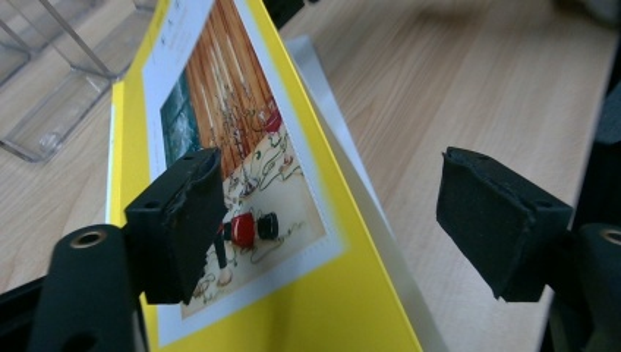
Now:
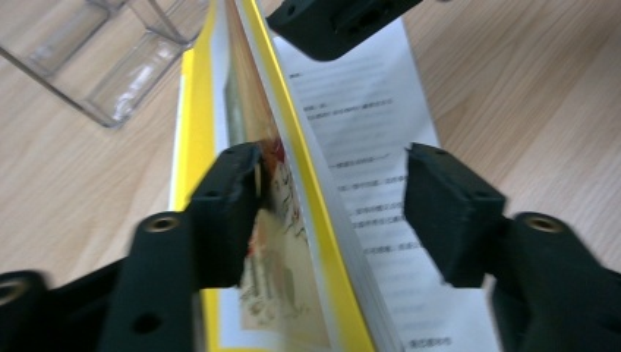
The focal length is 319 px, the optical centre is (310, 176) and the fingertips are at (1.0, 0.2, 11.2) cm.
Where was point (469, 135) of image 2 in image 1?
[377, 131]
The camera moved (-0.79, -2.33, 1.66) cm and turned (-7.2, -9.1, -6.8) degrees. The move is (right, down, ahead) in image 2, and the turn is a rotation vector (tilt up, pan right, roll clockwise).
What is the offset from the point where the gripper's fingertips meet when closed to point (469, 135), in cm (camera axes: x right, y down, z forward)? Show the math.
Match in image 1: (377, 131)
Lens distortion: small
With the camera's turn undone = (377, 131) rotated by (7.2, 9.1, 6.8) degrees = (442, 98)
Disparity in y = 98 - 135 = -37 px
Pixels from centre = 98 - 176 = -78 px
Depth = (focal length * move down - pixels from centre * move ahead) / disparity = (319 * (-2.33) - (-78) * 1.66) / (-37) = (-743.27 - (-129.48)) / (-37) = -613.79 / (-37) = 16.6 cm
Right of the camera = (x - centre x) * depth / focal length = (469 - 310) * 16.6 / 319 = 8.3 cm
Down from the camera = (y - centre y) * depth / focal length = (135 - 176) * 16.6 / 319 = -2.1 cm
From the fingertips = (right, down, depth) - fingertips = (8.3, -2.1, 16.6) - (1.0, 0.2, 11.2) = (7.3, -2.3, 5.4) cm
Between the fingers? no
